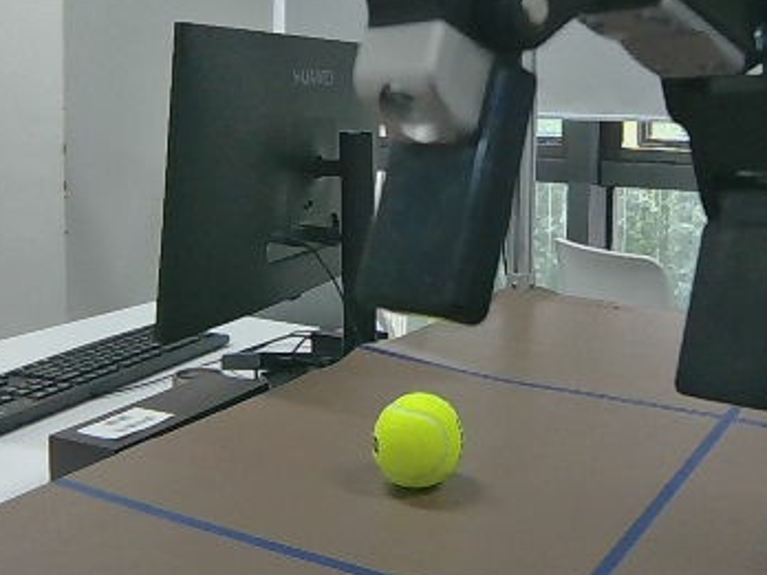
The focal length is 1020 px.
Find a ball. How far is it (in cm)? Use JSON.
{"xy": [419, 437], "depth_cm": 72.5}
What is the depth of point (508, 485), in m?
0.751
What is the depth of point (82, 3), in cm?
222.7
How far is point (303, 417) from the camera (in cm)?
88.2
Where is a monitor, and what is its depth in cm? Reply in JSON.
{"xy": [267, 197], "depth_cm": 114.0}
